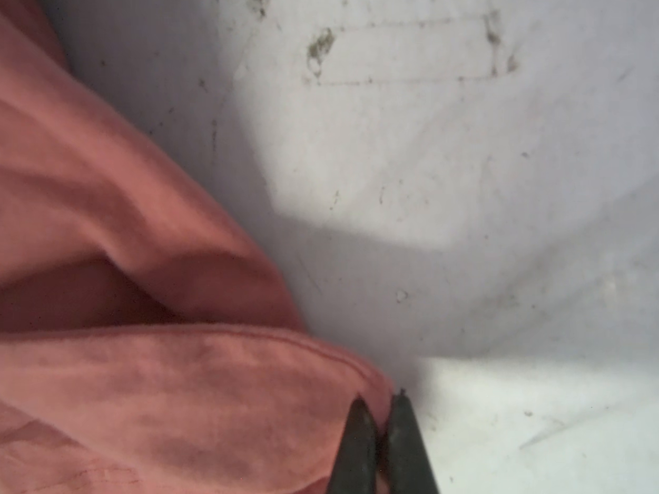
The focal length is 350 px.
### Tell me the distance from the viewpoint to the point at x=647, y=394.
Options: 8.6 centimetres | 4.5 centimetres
8.6 centimetres

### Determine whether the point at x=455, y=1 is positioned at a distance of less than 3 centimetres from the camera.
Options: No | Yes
No

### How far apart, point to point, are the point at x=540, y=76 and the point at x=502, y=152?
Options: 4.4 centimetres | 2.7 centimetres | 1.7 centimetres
1.7 centimetres

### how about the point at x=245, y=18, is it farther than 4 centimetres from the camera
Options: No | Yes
Yes

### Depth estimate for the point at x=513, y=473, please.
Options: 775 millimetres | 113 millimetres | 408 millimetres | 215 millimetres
113 millimetres

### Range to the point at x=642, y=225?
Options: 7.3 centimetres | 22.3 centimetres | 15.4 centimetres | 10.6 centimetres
7.3 centimetres

